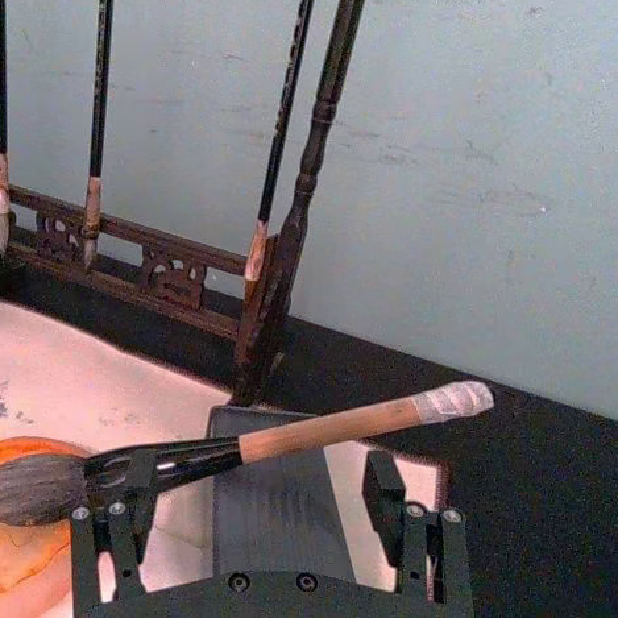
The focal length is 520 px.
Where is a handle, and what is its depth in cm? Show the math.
Pixel: (465, 399)
Endpoints: (240, 446), (489, 393)
Size in pixels = √((489 - 240)² + (446 - 393)²) = 255 px
Physical size ≈ 11.2 cm
Distance = focal length × physical size / size in pixels = 520 × 11.2 / 255 = 22.8 cm
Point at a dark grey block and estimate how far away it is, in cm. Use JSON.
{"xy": [274, 511], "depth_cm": 22.9}
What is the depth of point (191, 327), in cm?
45.5
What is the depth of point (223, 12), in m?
0.440
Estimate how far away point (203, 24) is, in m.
0.450
